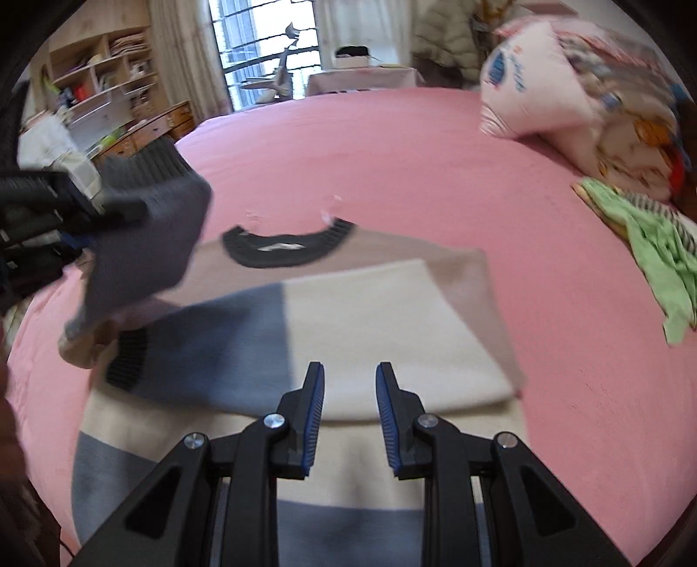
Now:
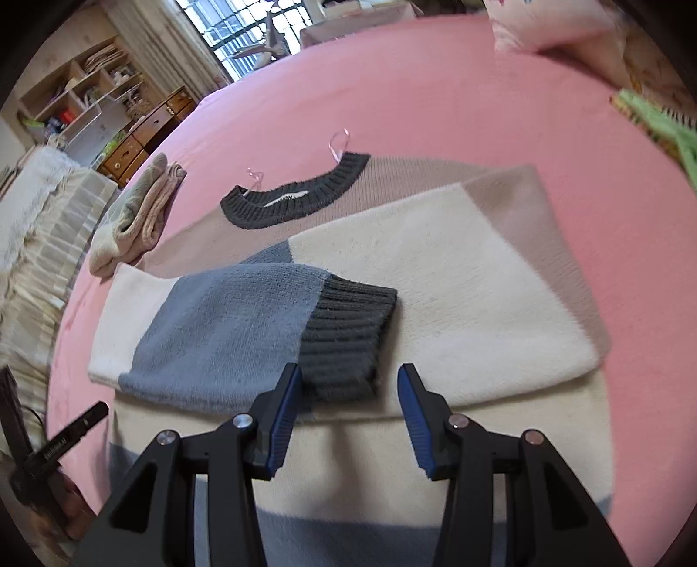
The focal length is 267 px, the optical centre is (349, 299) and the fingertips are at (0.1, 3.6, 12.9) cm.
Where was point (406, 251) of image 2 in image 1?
[376, 305]
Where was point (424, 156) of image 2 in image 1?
[398, 232]
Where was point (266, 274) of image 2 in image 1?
[267, 309]
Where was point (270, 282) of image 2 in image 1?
[270, 316]
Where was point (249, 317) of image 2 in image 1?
[250, 340]
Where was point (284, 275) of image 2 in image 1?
[282, 312]
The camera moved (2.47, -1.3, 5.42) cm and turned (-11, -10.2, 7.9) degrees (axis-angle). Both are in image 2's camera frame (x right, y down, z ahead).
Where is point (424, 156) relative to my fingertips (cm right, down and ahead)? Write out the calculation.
In image 1: (398, 232)
Lens distortion: too large to triangulate
Depth ~ 22.1 cm
Right of the camera ~ 7.1 cm
Down from the camera ~ -13.7 cm
Offset = (right, down, depth) - fingertips = (7.1, -13.7, 22.1) - (0.1, 3.6, 12.9) = (7.0, -17.3, 9.2) cm
Between the fingers? no
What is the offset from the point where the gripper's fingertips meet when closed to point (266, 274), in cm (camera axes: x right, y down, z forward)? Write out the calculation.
In image 1: (267, 309)
Lens distortion: small
With the camera's turn undone = (267, 309) rotated by (11, 10.2, -7.9) degrees = (315, 266)
Disparity in x = 315 - 266 = 49 px
Pixels from centre = 315 - 349 = -34 px
Depth = (focal length * move right - pixels from centre * move ahead) / disparity = (267 * 2.47 - (-34) * 5.42) / 49 = (659.49 - (-184.28)) / 49 = 843.77 / 49 = 17.2 cm
Right of the camera ~ -5.5 cm
Down from the camera ~ -1.7 cm
Offset = (right, down, depth) - fingertips = (-5.5, -1.7, 17.2) - (0.1, 3.6, 12.9) = (-5.6, -5.3, 4.3) cm
Between the fingers? no
